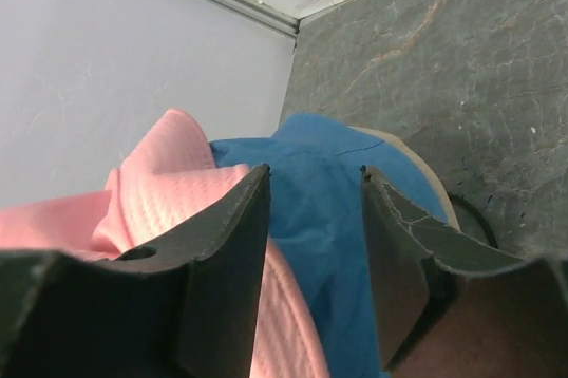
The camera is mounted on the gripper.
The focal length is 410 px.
How big is the sideways gap from the hand to the pink hat, and which way? Give it in centimetres. No need to be exact. Just the number. Use signs: + is right.
-7

From where this photo was taken, how far away is the pink hat? Give it in centimetres. No need to be exact. Just the number.
20

